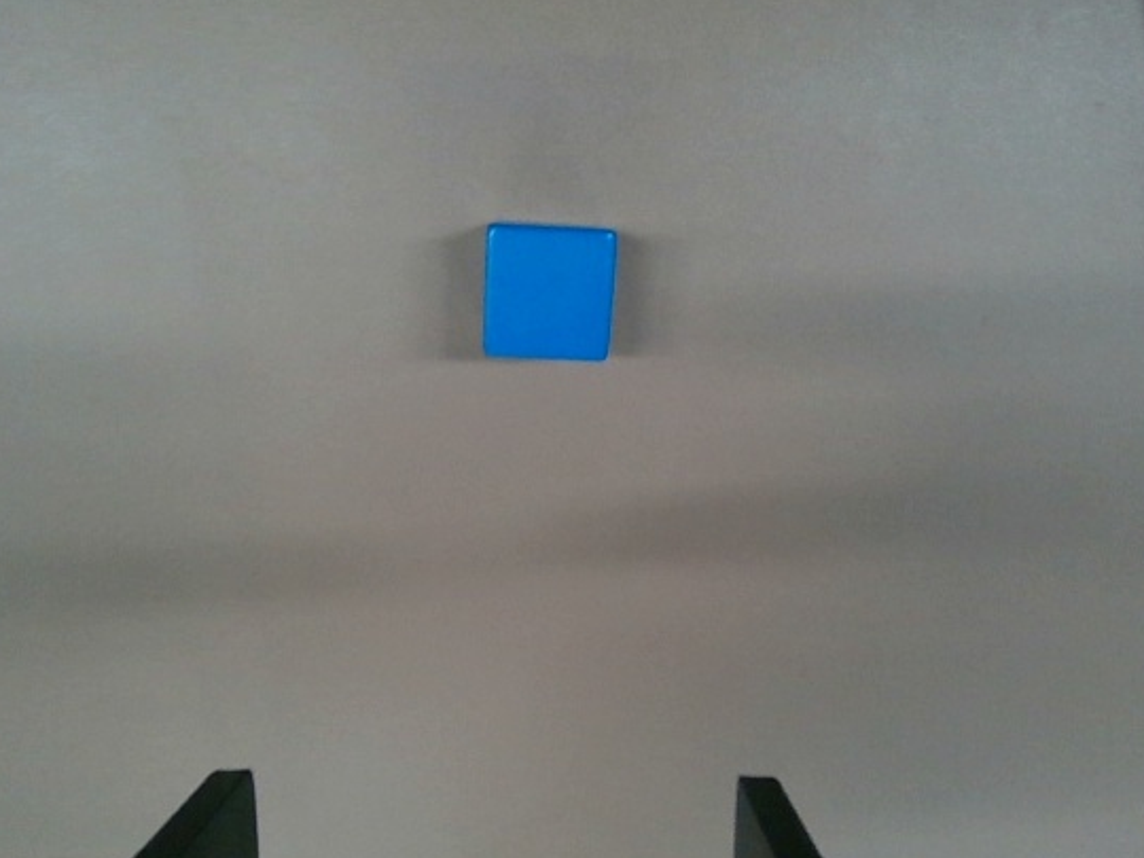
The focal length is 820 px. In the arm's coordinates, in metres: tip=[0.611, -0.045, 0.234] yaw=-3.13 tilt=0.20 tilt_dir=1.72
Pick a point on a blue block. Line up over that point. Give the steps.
Blue block: at (553, 293)
Going straight down, the gripper lands at: (515, 472)
Offset right in the image ≈ 0.018 m
Offset up in the image ≈ 0.086 m
Image right, in the arm's axes = (cos(yaw), sin(yaw)) = (cos(-3.13), sin(-3.13)) = (-1.000, -0.012)
Image up, in the arm's axes = (-sin(yaw), cos(yaw)) = (0.012, -1.000)
Move = offset right × image right + offset up × image up = 0.018 × (-1.000, -0.012) + 0.086 × (0.012, -1.000) = (-0.017, -0.086) m
New position = tip + move = (0.611, -0.045) + (-0.017, -0.086) = (0.594, -0.131) m
Distance to move = √((-0.017)² + (-0.086)²) = 0.088 m
Lined up before moving (within 0.02 m)? 0.088 ≥ 0.02, so no
